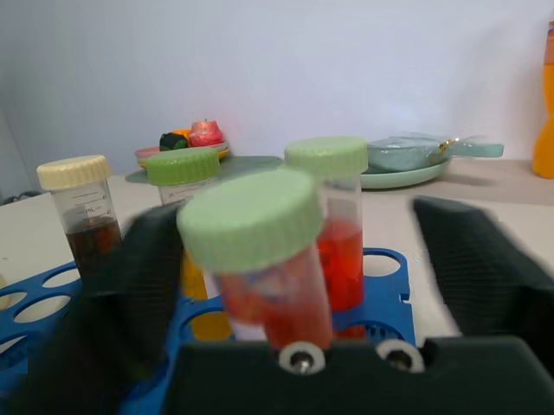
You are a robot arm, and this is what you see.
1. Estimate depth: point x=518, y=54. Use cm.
About 45.0 cm.
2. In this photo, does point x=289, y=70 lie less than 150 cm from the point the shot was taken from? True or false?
True.
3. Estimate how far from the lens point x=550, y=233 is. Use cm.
About 28.1 cm.
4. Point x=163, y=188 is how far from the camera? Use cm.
About 15.3 cm.
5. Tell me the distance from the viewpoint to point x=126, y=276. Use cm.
About 6.7 cm.
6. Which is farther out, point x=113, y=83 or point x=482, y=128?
Point x=113, y=83.
